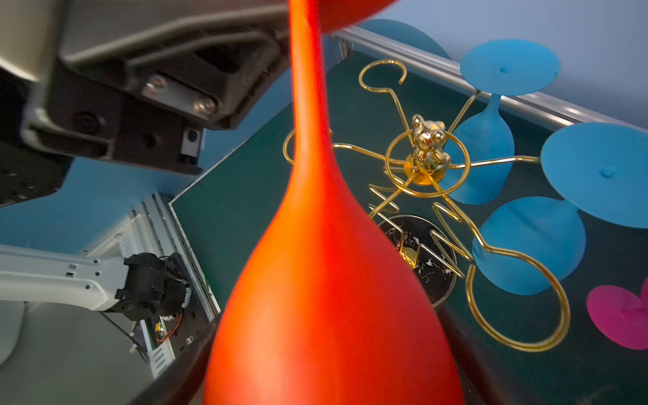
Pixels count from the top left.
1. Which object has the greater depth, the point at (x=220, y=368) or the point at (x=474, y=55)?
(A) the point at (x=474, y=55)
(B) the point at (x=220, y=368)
A
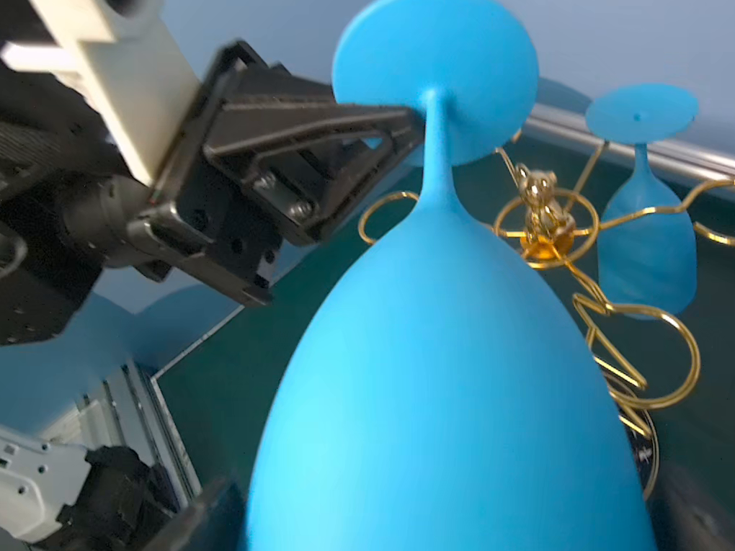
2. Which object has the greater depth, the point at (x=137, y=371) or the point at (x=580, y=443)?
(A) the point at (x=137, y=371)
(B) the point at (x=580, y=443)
A
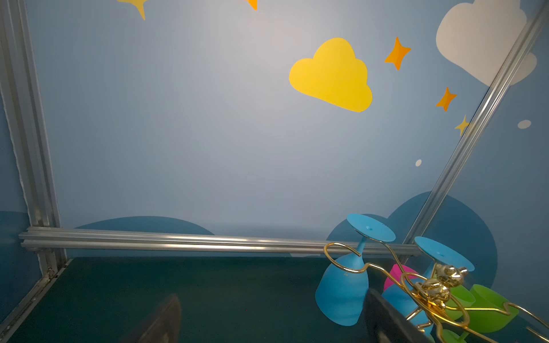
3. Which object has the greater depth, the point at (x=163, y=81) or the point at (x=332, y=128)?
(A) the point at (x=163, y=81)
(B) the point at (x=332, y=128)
B
